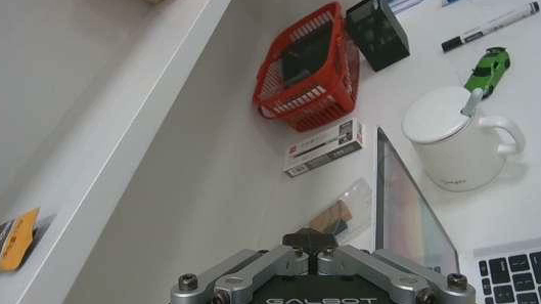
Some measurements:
width of the white mug at pixel (462, 152) - 12.2 cm
